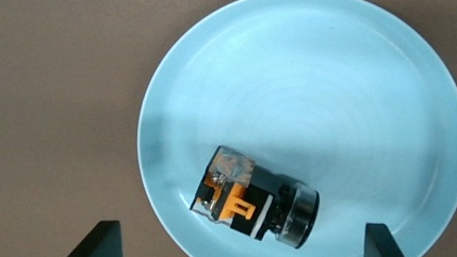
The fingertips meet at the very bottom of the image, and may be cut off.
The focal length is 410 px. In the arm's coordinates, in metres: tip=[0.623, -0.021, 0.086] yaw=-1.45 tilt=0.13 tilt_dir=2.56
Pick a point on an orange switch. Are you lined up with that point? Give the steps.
Orange switch: at (256, 199)
Going straight down, the gripper lands at: (259, 180)
Error right in the image ≈ -0.001 m
Error up in the image ≈ -0.009 m
Image right, in the arm's axes = (cos(yaw), sin(yaw)) = (cos(-1.45), sin(-1.45)) = (0.121, -0.993)
Image up, in the arm's axes = (-sin(yaw), cos(yaw)) = (0.993, 0.121)
Move = error right * image right + error up * image up = -0.001 * (0.121, -0.993) + (-0.009) * (0.993, 0.121) = (-0.009, 0.000) m
Target = tip + move = (0.623, -0.021) + (-0.009, 0.000) = (0.614, -0.021) m
Distance to move = sqrt((-0.009)^2 + 0.000^2) = 0.009 m
Lined up (within 0.02 m)? 0.009 < 0.02, so yes
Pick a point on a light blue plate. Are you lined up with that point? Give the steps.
Light blue plate: at (352, 94)
Going straight down, the gripper lands at: (259, 180)
Error right in the image ≈ 0.052 m
Error up in the image ≈ 0.044 m
Image right, in the arm's axes = (cos(yaw), sin(yaw)) = (cos(-1.45), sin(-1.45)) = (0.121, -0.993)
Image up, in the arm's axes = (-sin(yaw), cos(yaw)) = (0.993, 0.121)
Move = error right * image right + error up * image up = 0.052 * (0.121, -0.993) + 0.044 * (0.993, 0.121) = (0.050, -0.046) m
Target = tip + move = (0.623, -0.021) + (0.050, -0.046) = (0.673, -0.067) m
Distance to move = sqrt(0.050^2 + (-0.046)^2) = 0.068 m
Lined up (within 0.02 m)? 0.068 >= 0.02, so no
